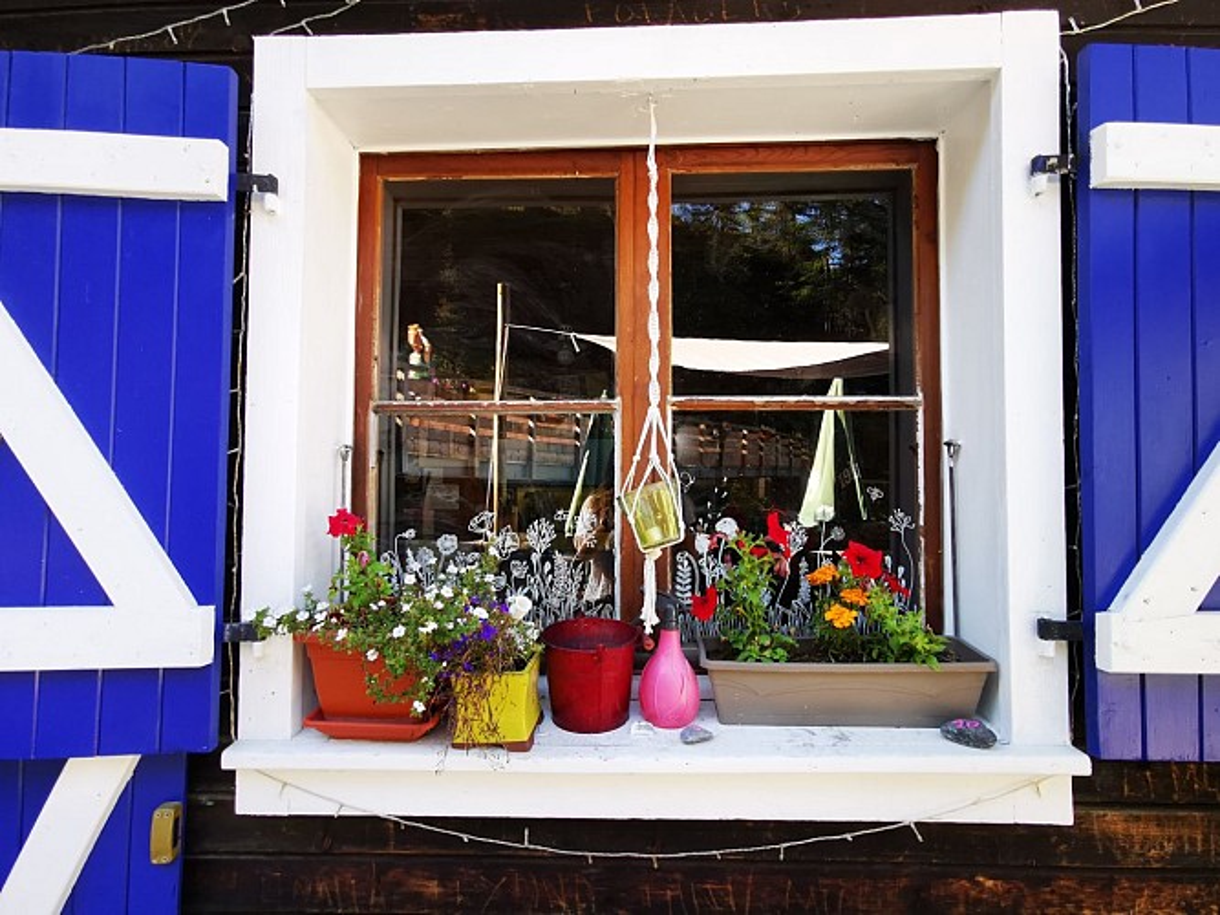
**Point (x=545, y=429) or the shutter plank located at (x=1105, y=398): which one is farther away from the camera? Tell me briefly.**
Point (x=545, y=429) is deeper.

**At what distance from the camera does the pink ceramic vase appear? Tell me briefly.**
I'd estimate 121 cm.

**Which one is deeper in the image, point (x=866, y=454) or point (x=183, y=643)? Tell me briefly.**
Farther: point (x=866, y=454)

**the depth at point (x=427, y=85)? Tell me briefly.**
123 cm from the camera.

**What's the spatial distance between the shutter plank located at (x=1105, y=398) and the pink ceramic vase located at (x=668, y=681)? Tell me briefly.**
~71 cm

